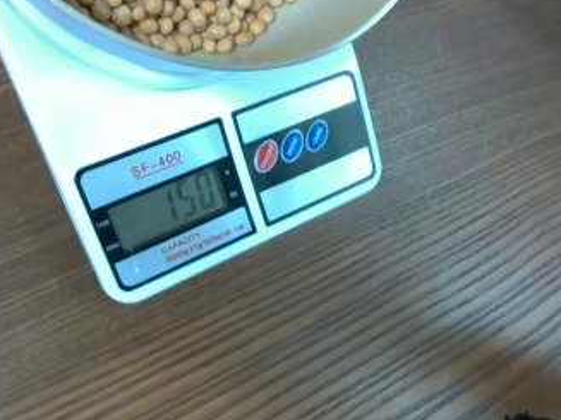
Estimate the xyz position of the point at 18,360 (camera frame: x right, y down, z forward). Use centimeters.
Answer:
(-11.2, 6.4, 22.9)

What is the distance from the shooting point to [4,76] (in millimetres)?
227

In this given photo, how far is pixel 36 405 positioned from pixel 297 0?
0.20 m

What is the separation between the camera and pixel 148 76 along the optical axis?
0.728 feet

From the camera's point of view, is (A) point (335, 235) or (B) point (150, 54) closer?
(B) point (150, 54)

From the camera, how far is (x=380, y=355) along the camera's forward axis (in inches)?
12.28

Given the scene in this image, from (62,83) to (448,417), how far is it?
283mm

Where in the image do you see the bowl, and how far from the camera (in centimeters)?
(371, 2), 19.3 centimeters

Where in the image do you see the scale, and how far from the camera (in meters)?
(54, 96), 0.213 meters

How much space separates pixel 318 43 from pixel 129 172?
0.09m

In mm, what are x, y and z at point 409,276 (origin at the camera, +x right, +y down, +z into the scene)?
(73, 39, 320)

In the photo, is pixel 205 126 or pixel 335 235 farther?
pixel 335 235

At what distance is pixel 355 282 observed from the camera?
0.30 m

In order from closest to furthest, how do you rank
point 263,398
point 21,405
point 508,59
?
point 21,405 < point 263,398 < point 508,59

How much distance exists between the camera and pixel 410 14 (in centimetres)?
31.8

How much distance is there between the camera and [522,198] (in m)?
0.36

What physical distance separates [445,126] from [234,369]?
0.18 meters

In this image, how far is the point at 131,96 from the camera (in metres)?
0.23

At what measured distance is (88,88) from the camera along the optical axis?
0.22m
